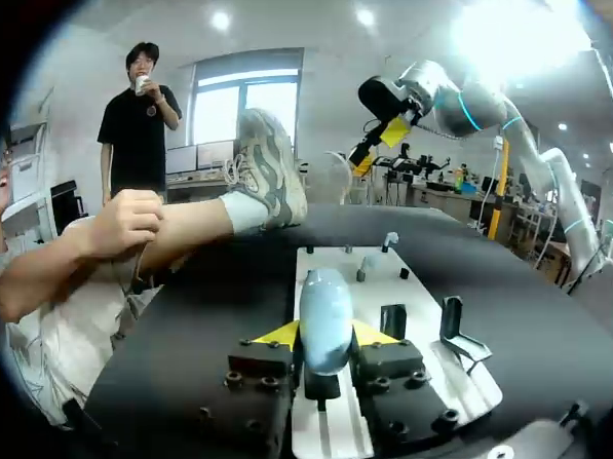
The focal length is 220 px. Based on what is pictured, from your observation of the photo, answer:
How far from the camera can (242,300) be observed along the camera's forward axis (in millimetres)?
225

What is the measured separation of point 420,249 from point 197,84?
352.0 centimetres

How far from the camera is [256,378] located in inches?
2.52

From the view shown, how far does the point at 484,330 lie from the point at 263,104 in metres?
3.099

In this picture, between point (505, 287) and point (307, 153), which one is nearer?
point (505, 287)

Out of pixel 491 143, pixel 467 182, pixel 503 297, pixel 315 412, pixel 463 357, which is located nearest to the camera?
pixel 315 412

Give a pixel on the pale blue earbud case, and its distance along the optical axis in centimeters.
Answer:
(324,308), 9.0 centimeters

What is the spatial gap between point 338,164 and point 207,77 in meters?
2.678

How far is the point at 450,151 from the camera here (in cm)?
238.9

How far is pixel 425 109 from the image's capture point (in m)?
0.328

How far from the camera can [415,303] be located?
20.1 cm

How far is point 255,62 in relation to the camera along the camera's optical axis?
7.362ft

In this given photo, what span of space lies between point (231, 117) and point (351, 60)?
1.799m

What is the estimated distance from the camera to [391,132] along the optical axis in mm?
249

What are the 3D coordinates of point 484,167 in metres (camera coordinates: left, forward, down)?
(-2.642, 2.348, -0.990)

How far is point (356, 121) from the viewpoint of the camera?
2.465 m

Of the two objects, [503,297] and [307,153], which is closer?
[503,297]

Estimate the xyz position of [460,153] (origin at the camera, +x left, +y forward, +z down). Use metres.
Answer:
(-2.157, 2.370, -1.131)
